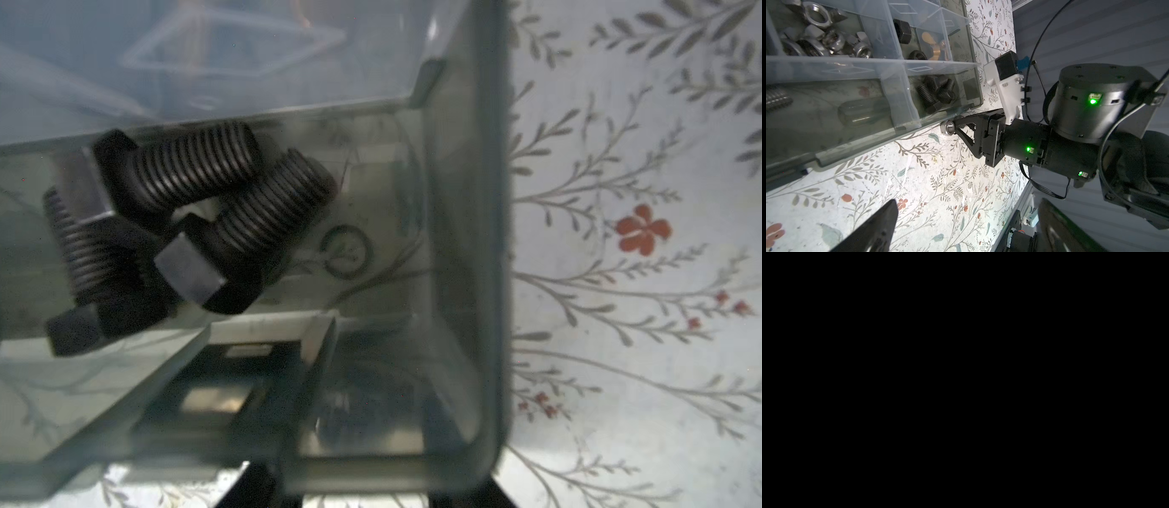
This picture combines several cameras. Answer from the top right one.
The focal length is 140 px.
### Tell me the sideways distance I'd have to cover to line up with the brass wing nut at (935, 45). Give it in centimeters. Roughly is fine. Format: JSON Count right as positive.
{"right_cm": -4}

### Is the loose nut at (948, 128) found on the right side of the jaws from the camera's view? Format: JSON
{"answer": false}

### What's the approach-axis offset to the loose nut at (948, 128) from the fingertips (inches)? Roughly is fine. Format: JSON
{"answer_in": 6}

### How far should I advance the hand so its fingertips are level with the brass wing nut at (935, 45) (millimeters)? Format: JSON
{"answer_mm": 174}

